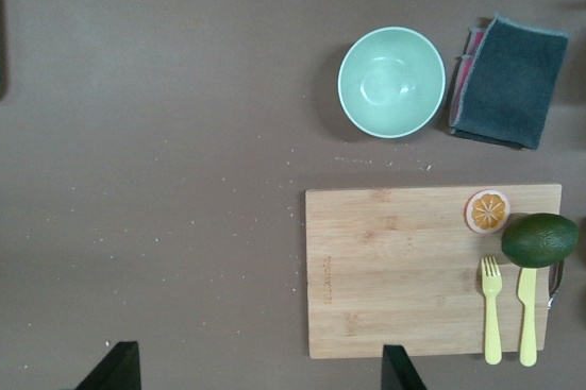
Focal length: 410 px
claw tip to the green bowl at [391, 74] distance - 0.416 m
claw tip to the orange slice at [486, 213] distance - 0.447 m
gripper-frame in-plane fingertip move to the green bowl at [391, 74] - right 0.135 m, up 0.176 m
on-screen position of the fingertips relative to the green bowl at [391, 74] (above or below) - below
